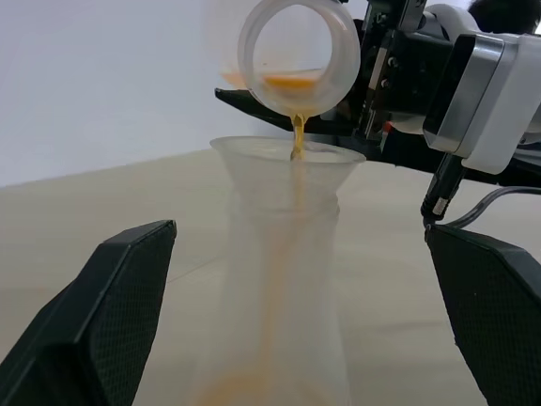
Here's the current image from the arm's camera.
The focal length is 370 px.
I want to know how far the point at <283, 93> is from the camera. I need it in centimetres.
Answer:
17 centimetres
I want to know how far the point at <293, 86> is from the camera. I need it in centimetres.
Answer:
17 centimetres
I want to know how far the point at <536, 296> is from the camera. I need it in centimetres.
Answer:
6 centimetres
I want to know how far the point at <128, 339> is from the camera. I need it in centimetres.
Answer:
7 centimetres
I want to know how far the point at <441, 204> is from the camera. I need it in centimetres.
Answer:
18 centimetres
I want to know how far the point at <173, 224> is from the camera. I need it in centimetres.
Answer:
10 centimetres
